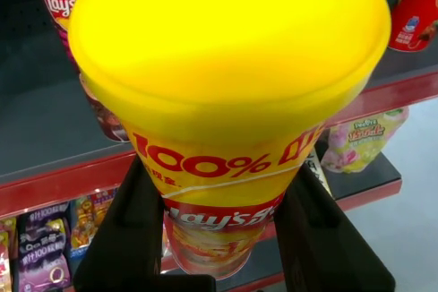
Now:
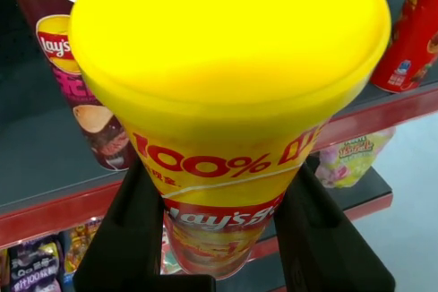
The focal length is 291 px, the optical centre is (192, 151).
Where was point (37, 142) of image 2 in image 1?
[43, 114]
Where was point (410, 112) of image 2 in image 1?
[426, 91]
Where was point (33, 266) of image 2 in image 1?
[41, 241]
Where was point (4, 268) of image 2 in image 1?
[12, 242]
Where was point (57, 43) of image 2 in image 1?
[63, 1]
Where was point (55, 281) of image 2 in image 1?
[61, 256]
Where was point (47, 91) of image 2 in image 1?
[53, 64]
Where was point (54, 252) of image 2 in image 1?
[60, 228]
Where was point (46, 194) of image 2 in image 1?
[52, 164]
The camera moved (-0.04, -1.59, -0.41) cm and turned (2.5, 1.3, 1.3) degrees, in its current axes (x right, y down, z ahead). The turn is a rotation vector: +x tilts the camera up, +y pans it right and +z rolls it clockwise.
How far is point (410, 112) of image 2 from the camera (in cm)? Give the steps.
Same point in image 1: (426, 91)
Lens distortion: small
Corrected for the turn = (426, 91) rotated by (-2.5, -1.3, -1.3) degrees = (412, 100)
Shift in y = 100 - 112 = -12 px
Pixels from centre = 100 - 151 = -51 px
Depth = (focal length · move down - pixels from centre · move ahead) / shift = (291 · (-1.59) - (-51) · (-0.41)) / (-12) = (-462.69 - 20.91) / (-12) = -483.6 / (-12) = 40.3 cm
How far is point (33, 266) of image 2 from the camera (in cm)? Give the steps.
Same point in image 1: (41, 241)
Lens distortion: small
Corrected for the turn = (41, 241) rotated by (-2.5, -1.3, -1.3) degrees = (32, 260)
Shift in y = 260 - 266 = -6 px, too small to triangulate
Estimated depth ≈ 66.8 cm
